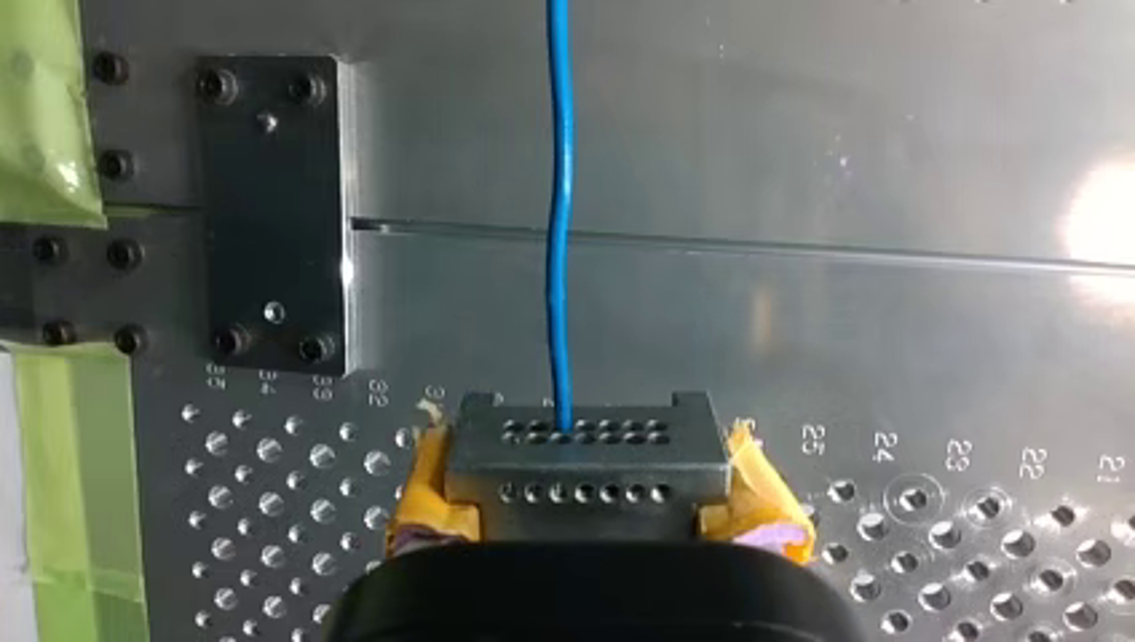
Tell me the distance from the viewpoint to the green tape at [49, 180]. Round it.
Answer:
0.27 meters
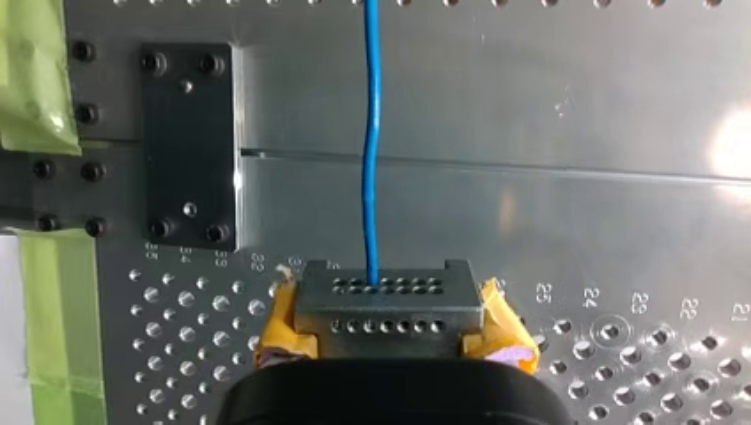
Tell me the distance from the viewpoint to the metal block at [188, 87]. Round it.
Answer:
0.25 meters
